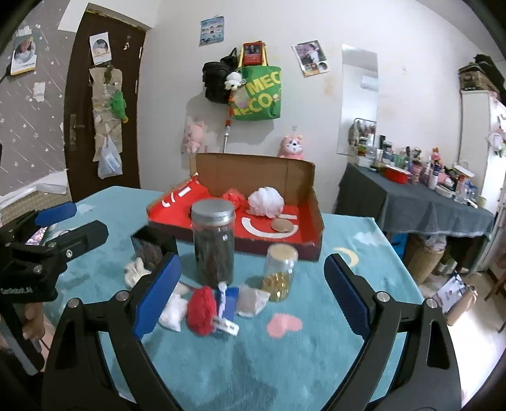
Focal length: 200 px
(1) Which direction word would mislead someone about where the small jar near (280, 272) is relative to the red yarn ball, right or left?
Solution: left
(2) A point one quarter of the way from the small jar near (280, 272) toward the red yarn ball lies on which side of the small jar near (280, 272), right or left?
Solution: left
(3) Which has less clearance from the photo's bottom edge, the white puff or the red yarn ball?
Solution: the red yarn ball
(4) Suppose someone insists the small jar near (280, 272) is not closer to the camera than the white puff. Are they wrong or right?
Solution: wrong
